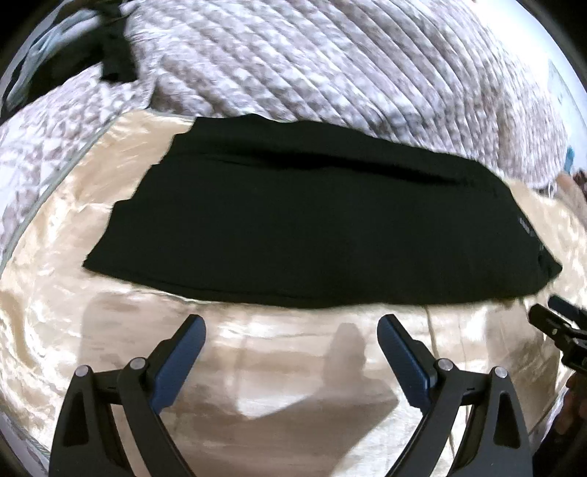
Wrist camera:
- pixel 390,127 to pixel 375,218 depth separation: 176 millimetres.
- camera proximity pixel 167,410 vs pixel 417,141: Pixel 167,410.
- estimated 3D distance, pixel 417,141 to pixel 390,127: 85 millimetres.
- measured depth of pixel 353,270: 153 millimetres.
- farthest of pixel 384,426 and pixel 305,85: Pixel 305,85.
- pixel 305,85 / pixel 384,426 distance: 460 millimetres.
